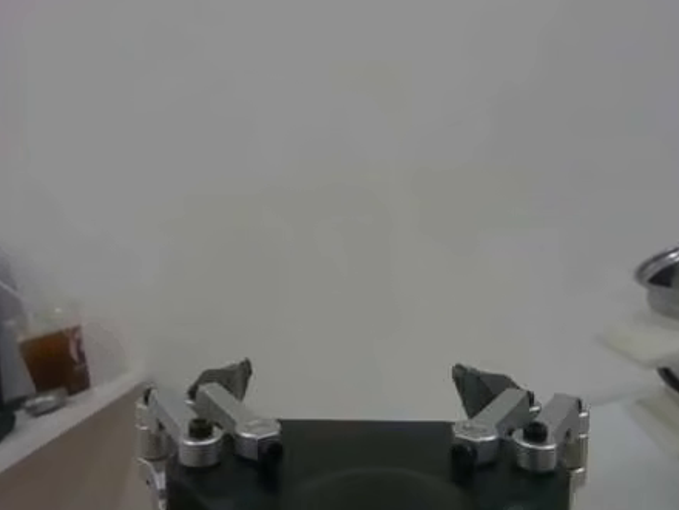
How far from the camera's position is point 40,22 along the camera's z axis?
2.440ft

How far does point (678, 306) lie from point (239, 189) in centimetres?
55.1

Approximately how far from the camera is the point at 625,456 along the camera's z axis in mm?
552

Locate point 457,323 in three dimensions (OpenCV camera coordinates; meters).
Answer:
(0.161, 0.094, 0.698)

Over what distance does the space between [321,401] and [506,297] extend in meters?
0.296

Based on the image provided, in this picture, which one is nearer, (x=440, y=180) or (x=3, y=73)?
(x=440, y=180)

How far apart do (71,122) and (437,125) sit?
538 mm

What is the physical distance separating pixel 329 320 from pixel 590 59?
0.489m

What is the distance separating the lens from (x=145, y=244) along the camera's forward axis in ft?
2.456

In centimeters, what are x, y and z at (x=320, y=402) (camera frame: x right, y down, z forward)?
(-2.8, 21.1, 73.0)

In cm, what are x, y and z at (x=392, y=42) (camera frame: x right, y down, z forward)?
(7.2, -28.7, 68.1)

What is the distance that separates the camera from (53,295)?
777 millimetres

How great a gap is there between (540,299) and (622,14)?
0.380 m

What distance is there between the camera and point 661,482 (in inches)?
19.38

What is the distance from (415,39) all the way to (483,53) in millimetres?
92

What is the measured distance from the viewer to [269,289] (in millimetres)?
728

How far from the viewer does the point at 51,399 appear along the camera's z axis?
2.040 feet

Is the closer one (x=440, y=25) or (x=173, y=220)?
(x=440, y=25)

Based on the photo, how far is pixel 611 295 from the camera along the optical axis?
670mm

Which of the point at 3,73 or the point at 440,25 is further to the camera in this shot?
the point at 3,73

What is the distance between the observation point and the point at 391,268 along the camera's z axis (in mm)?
704
